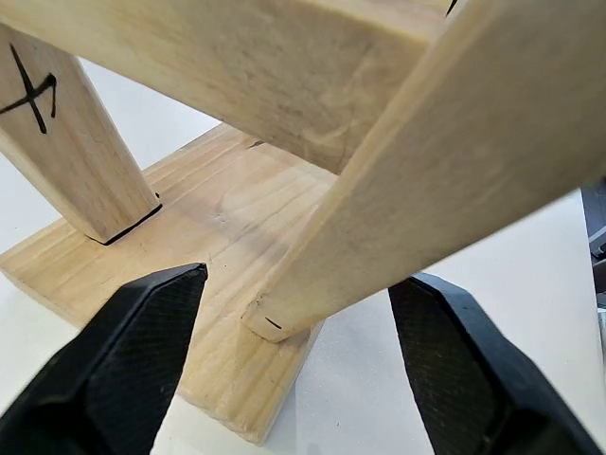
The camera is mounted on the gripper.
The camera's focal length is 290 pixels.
true distance pixel (253, 419) to pixel (126, 288)	80 mm
closest between pixel (403, 227) and pixel (258, 385)	pixel (403, 227)
real distance pixel (403, 227) to pixel (240, 345)	107 mm
camera proximity pixel (271, 225) vs pixel (240, 345)	pixel (240, 345)
pixel (253, 419) vs pixel (440, 347) farther	pixel (253, 419)
